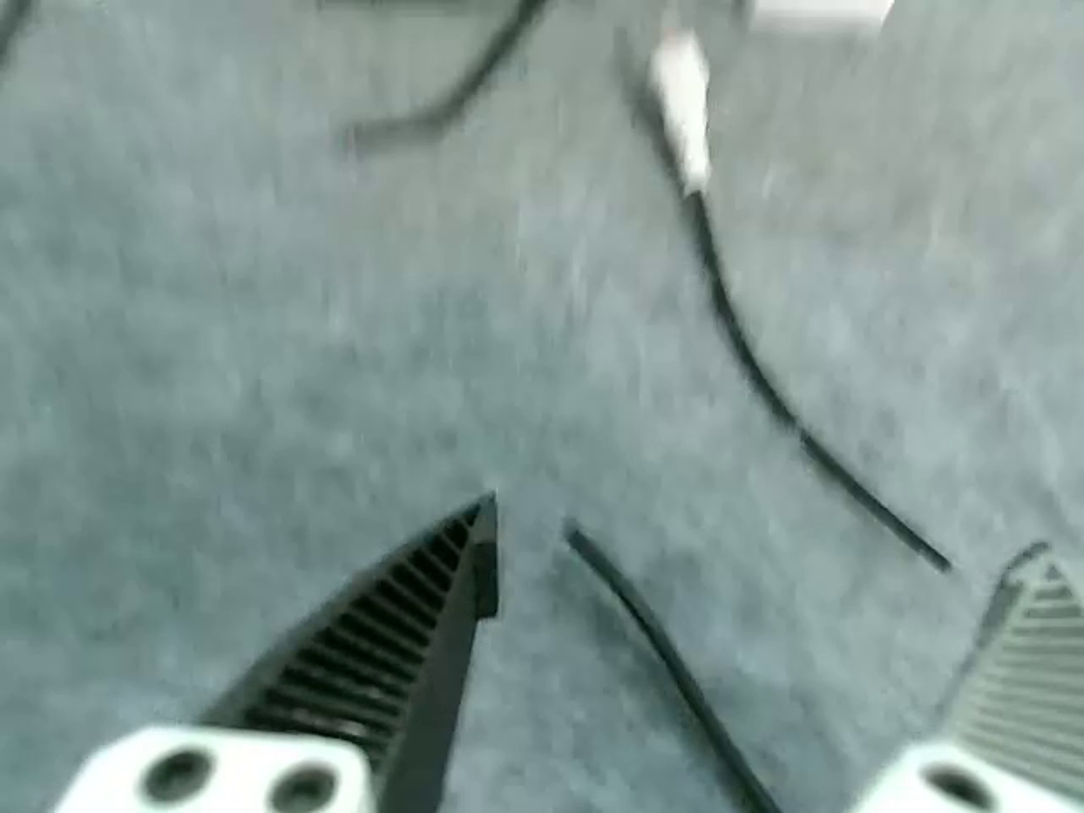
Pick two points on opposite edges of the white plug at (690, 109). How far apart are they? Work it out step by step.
True span ≈ 1.3 cm
Edges: (662, 115), (707, 106)
Apparent span = √((707 − 662)² + (115 − 106)²) = 46 px
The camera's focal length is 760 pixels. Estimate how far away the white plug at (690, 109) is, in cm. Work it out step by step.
Distance = focal length × true span / apparent span = 760 × 1.3 / 46 = 21.5 cm
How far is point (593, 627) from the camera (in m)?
0.18
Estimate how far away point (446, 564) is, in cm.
11.6
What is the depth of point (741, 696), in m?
0.18
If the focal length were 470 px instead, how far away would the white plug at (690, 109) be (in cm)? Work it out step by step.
Distance = focal length × true span / apparent span = 470 × 1.3 / 46 = 13.3 cm
